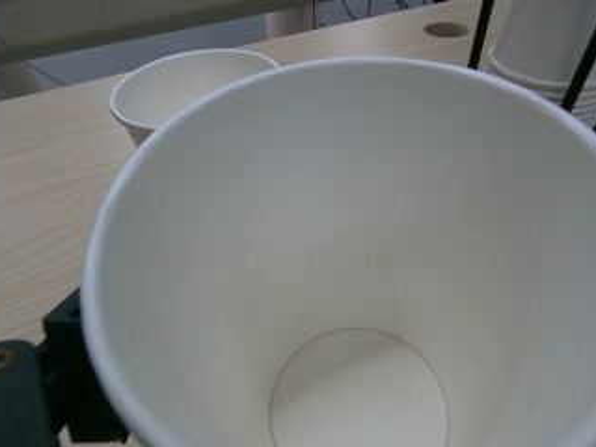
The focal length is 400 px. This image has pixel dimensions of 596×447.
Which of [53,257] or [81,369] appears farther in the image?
[53,257]

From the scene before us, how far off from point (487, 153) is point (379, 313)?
75 mm

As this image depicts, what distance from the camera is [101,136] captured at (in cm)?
32.4

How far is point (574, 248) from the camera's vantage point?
2.90 inches

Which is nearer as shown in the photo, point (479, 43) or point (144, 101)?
point (144, 101)

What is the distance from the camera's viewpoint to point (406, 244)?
120 mm

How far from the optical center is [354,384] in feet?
0.446

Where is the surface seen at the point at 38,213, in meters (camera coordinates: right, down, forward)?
(-0.164, -0.006, 0.258)

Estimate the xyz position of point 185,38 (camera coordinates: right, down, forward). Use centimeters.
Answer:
(-56.7, -93.6, 204.1)

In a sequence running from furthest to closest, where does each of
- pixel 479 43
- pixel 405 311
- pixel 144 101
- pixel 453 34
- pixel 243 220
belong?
1. pixel 453 34
2. pixel 479 43
3. pixel 144 101
4. pixel 405 311
5. pixel 243 220

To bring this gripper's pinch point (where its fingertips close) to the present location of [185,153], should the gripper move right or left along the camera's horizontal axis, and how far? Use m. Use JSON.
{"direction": "left", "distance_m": 0.038}

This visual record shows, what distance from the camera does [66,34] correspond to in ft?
4.353

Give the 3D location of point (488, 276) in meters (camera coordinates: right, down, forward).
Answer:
(0.047, 0.013, 0.098)

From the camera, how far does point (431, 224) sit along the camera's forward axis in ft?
0.359

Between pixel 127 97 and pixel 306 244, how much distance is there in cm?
11.9

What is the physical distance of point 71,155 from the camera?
30.6 centimetres

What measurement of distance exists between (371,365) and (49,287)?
0.561ft

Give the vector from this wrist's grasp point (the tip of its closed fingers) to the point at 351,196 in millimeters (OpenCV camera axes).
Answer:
(2, -14, 4)

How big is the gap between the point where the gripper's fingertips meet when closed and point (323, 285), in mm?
30

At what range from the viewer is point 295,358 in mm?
148

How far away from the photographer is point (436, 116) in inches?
3.73

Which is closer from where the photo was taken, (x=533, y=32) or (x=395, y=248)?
(x=395, y=248)

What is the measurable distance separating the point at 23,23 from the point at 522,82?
1533mm

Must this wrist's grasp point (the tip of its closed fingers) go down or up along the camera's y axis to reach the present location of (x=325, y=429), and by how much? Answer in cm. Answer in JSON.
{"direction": "down", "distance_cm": 5.8}

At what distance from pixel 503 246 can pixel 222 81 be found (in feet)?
0.542

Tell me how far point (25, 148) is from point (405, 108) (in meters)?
0.327

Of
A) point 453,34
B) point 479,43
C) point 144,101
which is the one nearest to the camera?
point 144,101
